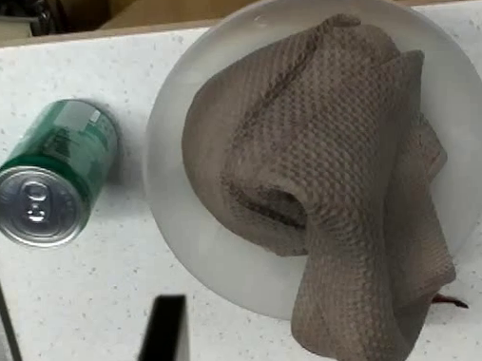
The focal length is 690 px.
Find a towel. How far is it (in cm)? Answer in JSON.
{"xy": [312, 146], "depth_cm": 35.0}
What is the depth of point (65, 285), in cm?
52.8
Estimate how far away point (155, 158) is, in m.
0.395
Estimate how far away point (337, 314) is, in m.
0.379
